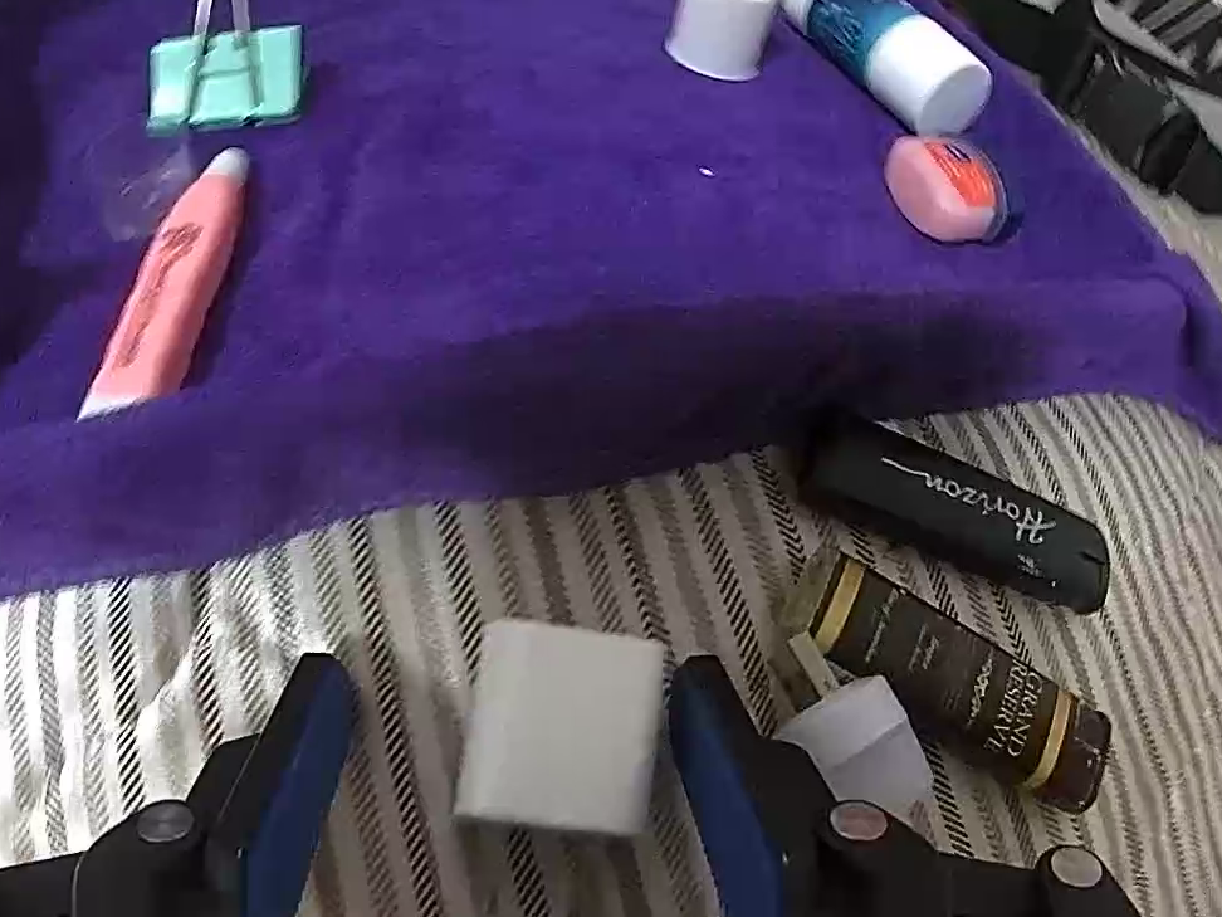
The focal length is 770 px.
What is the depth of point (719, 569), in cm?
13.7
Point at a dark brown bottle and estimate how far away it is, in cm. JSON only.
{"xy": [951, 683], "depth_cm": 11.9}
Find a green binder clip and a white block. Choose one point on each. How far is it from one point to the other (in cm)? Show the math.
Green binder clip: pixel (229, 71), depth ≈ 17.7 cm
White block: pixel (558, 725), depth ≈ 10.5 cm
Offset across the image ≈ 16.5 cm
Depth offset = 17.7 - 10.5 = 7.2 cm
Distance = √(offset across the image² + depth offset²) = √(16.5² + 7.2²) = 18.0 cm
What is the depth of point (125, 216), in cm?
16.6
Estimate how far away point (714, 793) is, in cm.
9.1
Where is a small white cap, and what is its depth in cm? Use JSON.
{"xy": [859, 735], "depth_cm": 10.4}
